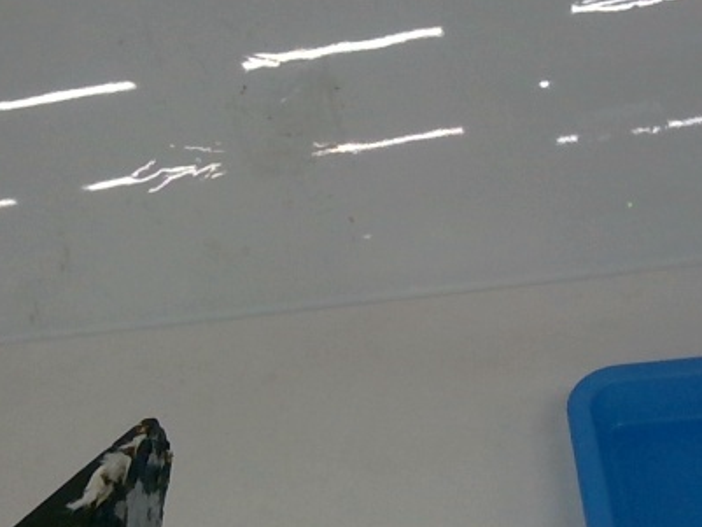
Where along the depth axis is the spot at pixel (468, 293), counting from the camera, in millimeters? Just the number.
574
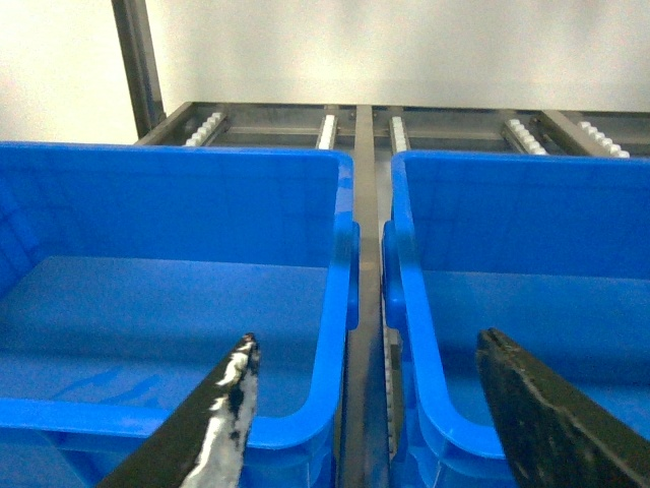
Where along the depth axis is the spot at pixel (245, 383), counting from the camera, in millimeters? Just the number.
84
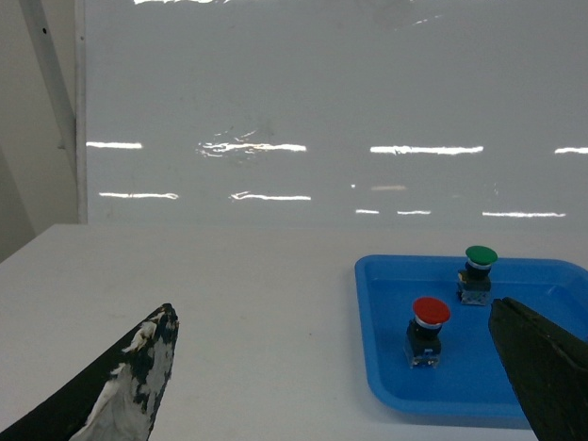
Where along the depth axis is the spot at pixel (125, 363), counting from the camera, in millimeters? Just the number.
74
